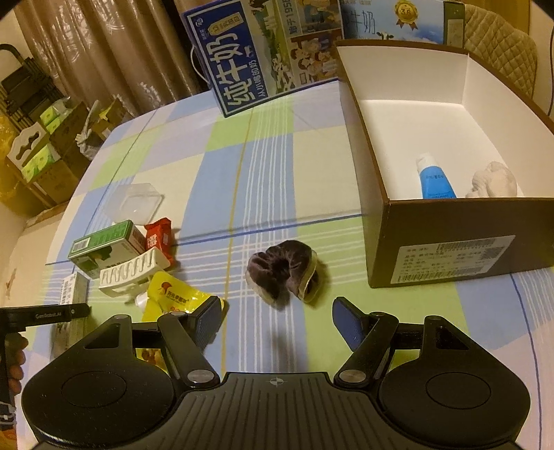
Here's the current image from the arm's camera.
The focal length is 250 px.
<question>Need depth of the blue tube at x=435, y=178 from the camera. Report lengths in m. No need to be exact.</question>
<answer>Around 0.24 meters.</answer>
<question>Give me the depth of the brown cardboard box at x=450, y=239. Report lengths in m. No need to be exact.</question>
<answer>Around 0.15 meters.</answer>
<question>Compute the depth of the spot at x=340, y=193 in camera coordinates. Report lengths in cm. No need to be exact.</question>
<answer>Around 29 centimeters.</answer>
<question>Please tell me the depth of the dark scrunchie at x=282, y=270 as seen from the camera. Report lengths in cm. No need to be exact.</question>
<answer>Around 22 centimeters.</answer>
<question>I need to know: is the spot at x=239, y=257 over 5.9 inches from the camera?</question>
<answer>Yep.</answer>
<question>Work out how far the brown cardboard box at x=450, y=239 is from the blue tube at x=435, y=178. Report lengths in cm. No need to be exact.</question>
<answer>Around 13 centimeters.</answer>
